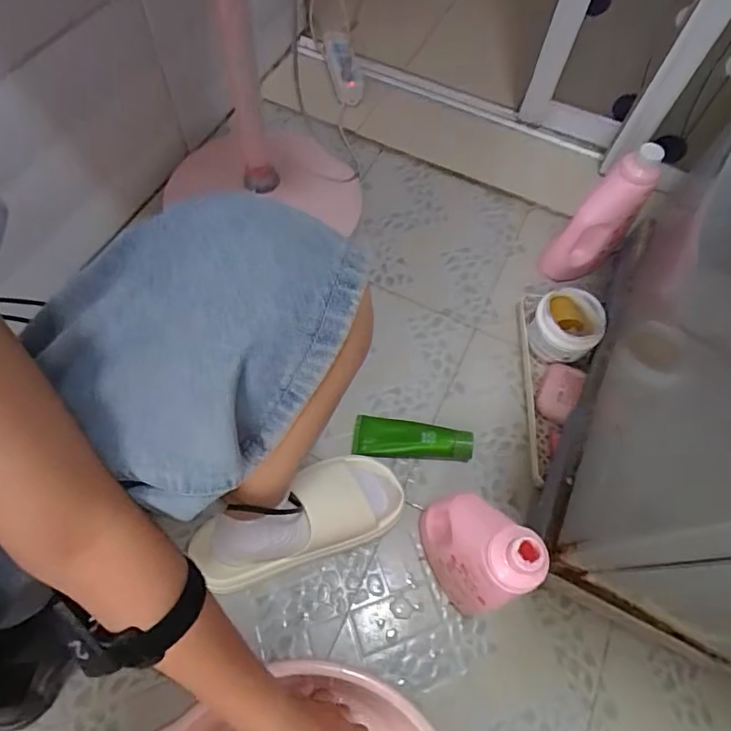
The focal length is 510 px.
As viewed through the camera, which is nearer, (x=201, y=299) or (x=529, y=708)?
(x=201, y=299)

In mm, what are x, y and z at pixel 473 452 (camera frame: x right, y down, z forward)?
(153, 123, 718)

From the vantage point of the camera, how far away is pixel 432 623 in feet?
2.04

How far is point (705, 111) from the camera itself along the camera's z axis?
81.7cm

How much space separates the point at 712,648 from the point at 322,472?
459mm

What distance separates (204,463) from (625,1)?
3.029 feet

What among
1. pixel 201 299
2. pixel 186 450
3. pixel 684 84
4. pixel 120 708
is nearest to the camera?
pixel 201 299

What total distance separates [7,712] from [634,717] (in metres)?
0.69

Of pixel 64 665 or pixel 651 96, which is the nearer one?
pixel 64 665

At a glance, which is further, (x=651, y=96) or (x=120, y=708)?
(x=651, y=96)

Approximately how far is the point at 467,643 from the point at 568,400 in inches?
13.55

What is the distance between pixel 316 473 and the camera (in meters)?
0.65

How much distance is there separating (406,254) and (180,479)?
64.5cm

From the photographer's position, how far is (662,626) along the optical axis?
1.800 ft

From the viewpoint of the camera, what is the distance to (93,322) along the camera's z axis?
0.27 meters

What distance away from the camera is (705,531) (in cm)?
33.9

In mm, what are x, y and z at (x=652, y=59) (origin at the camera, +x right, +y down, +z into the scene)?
(462, -493, 819)

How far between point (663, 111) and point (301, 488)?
2.756ft

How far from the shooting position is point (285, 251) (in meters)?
0.26

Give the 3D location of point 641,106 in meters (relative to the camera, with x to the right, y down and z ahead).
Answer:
(0.467, -0.437, 0.859)

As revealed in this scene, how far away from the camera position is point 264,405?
0.964 feet

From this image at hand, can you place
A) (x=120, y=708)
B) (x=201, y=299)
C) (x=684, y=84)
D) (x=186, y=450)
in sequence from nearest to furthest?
1. (x=201, y=299)
2. (x=186, y=450)
3. (x=120, y=708)
4. (x=684, y=84)

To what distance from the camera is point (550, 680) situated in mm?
601
